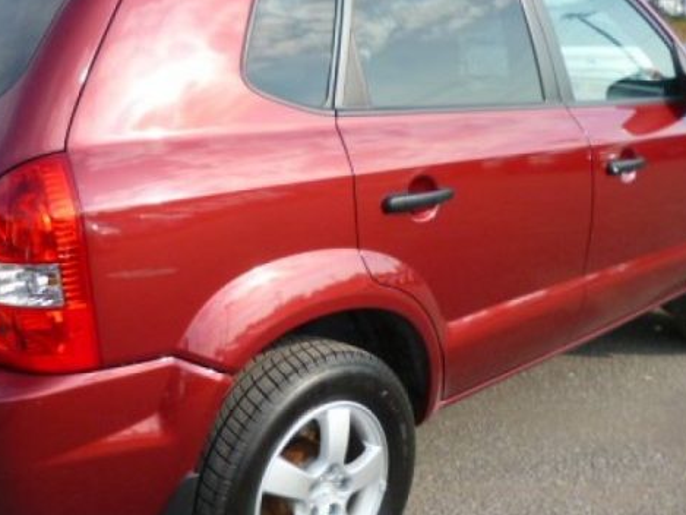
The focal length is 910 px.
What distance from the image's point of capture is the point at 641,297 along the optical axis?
3712 millimetres

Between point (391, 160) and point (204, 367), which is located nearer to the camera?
point (204, 367)

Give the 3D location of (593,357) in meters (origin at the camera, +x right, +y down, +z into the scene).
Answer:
(1.15, 0.46, 4.35)

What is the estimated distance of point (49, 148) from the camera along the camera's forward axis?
1895mm

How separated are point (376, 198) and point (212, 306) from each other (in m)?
0.58

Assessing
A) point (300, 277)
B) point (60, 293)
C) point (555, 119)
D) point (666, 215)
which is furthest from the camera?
point (666, 215)

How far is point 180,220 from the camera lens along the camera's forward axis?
2.00 metres

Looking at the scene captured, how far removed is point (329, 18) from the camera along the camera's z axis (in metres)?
2.47

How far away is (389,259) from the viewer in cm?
246

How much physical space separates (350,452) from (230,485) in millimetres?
501

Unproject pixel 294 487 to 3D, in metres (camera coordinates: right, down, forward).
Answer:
(-0.12, 0.59, 2.32)

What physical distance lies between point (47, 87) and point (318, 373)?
930 millimetres

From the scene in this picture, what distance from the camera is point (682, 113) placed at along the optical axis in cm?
371

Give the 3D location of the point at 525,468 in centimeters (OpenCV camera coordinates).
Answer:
(63, 74, 325)

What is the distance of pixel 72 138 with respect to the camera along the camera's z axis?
6.30 feet

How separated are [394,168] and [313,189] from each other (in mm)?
298

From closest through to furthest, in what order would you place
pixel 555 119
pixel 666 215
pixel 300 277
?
pixel 300 277 < pixel 555 119 < pixel 666 215

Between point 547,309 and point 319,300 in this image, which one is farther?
point 547,309

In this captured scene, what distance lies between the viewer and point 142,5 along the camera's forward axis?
209 centimetres

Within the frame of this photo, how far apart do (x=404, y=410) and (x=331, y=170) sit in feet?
2.31

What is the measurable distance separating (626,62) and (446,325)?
58.6 inches

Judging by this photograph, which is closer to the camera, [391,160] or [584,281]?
[391,160]

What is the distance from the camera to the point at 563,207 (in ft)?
10.0
